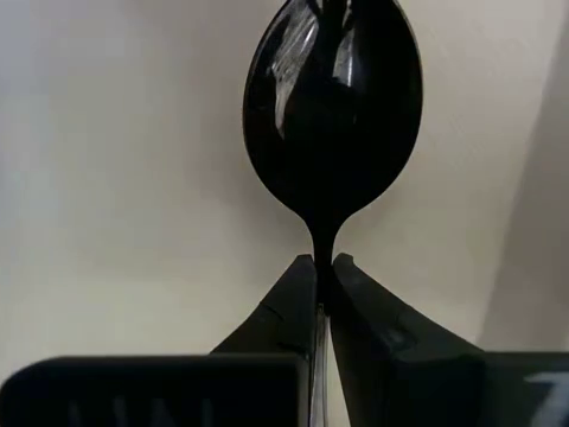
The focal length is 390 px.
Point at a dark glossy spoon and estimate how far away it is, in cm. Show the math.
Position in the image: (333, 88)
Edge pixels: (248, 151), (410, 151)
Span in the image = 410 − 248 = 162 px
True span ≈ 3.9 cm
Depth = focal length × true span / span in the image = 390 × 3.9 / 162 = 9.4 cm
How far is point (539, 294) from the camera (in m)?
0.103
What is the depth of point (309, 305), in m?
0.074
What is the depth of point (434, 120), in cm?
10.2
